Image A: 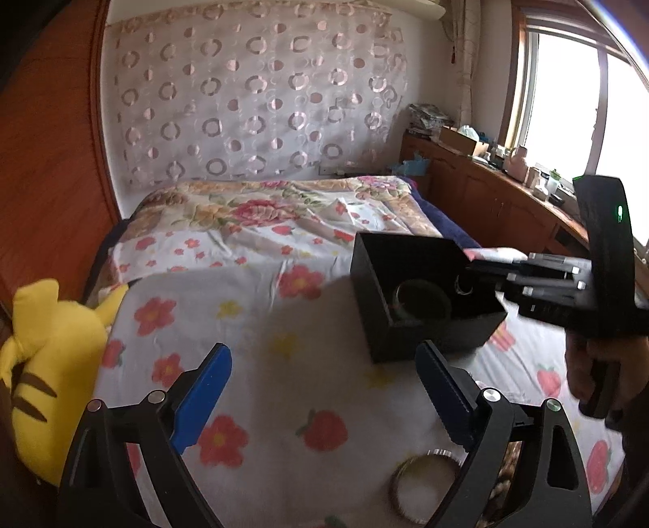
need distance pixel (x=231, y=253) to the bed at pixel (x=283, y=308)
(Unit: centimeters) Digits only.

55.9

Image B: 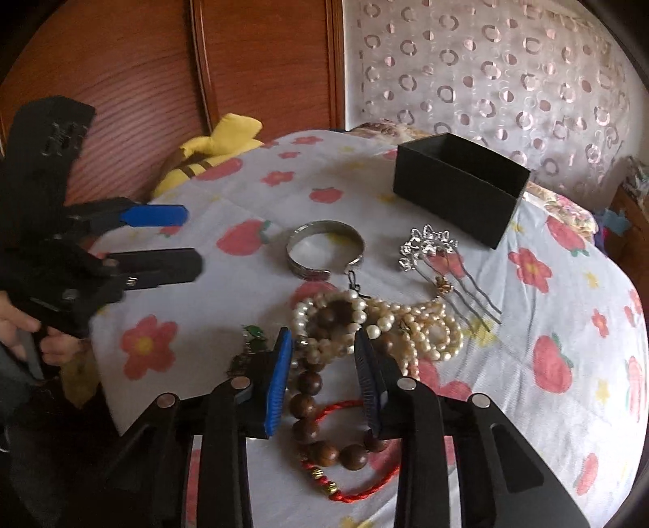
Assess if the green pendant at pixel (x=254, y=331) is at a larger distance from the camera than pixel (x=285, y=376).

Yes.

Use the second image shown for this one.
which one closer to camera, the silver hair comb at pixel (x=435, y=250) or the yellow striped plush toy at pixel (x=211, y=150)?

silver hair comb

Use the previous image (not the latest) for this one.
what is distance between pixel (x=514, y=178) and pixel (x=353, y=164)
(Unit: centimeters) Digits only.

129.2

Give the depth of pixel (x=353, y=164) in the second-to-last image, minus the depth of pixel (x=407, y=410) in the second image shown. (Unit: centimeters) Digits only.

187.8

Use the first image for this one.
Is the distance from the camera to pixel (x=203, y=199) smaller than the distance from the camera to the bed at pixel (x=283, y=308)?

No.

